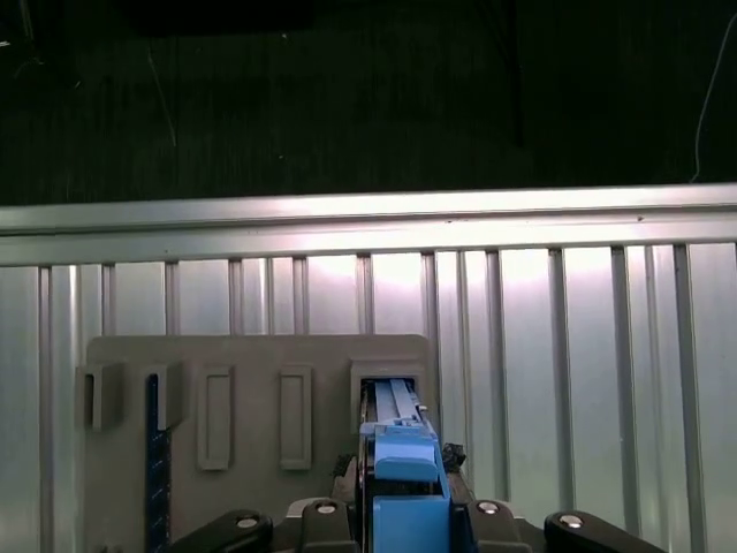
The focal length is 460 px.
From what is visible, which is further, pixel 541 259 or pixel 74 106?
pixel 74 106

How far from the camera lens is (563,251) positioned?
28.2 centimetres

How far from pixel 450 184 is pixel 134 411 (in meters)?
0.957

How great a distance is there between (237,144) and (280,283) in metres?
0.926

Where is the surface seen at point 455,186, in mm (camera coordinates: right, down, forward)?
(211, -232, 1107)

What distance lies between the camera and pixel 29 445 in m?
0.274

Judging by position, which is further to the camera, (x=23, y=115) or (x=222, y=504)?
(x=23, y=115)

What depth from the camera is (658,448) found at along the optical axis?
27.8 cm

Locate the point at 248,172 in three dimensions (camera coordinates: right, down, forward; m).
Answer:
(-0.292, -0.265, 1.101)

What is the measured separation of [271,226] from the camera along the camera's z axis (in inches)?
11.03

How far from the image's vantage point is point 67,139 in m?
1.103

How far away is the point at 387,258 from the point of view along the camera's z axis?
0.920 ft

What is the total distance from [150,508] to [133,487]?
3.0 centimetres

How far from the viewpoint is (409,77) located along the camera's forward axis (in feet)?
3.631

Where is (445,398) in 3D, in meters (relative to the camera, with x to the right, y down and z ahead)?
(0.047, 0.071, 0.278)

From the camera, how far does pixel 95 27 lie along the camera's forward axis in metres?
1.107

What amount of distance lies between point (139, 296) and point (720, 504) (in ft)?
1.239

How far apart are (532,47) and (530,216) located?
1.042 meters

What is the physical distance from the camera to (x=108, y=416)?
0.828ft

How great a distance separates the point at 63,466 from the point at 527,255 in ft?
1.022

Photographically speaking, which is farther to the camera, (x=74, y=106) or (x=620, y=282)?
(x=74, y=106)
